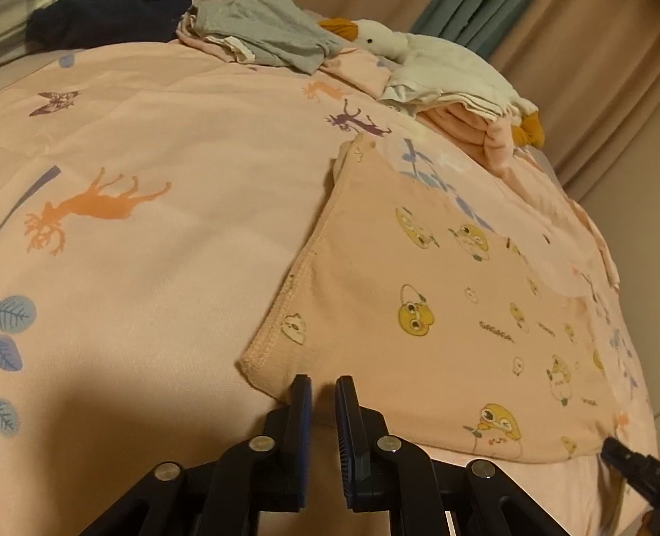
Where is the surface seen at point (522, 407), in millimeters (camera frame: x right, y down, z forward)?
(130, 87, 159)

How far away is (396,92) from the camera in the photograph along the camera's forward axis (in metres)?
0.525

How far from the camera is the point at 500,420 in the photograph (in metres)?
0.144

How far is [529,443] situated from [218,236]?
224 mm

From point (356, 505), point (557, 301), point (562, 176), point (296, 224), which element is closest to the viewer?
point (356, 505)

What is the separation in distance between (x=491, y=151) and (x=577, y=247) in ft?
1.256

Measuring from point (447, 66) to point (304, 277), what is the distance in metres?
0.688

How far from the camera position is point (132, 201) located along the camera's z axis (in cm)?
13.7

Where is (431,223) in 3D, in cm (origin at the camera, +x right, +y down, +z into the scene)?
(7.9, -3.6, 23.0)

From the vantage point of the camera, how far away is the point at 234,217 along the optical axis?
161 mm

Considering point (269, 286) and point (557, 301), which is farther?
point (557, 301)

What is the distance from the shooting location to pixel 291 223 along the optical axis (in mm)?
177

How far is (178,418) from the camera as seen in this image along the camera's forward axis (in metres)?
0.087

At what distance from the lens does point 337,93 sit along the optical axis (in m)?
0.401

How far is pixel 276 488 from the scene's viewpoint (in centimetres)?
5.6

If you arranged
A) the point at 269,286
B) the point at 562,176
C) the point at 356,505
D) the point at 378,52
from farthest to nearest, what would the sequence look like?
the point at 562,176
the point at 378,52
the point at 269,286
the point at 356,505

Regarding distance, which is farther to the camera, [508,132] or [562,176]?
[562,176]

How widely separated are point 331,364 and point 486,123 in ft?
1.932

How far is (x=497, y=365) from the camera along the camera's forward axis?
0.558ft

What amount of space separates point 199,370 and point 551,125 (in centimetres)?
173.7

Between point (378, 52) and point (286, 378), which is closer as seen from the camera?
point (286, 378)

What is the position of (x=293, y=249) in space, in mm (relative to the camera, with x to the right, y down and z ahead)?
(-19, -10, 163)

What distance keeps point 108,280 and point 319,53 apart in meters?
0.576
